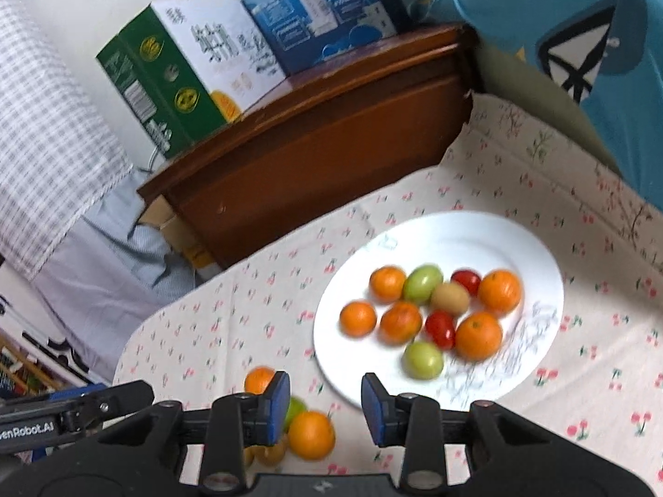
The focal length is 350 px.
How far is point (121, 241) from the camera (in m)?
0.596
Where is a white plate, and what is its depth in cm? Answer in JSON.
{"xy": [534, 265], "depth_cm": 23.0}
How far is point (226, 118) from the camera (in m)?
0.365
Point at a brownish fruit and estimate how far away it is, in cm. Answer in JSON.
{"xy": [449, 298], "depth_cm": 23.7}
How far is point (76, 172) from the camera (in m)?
0.525
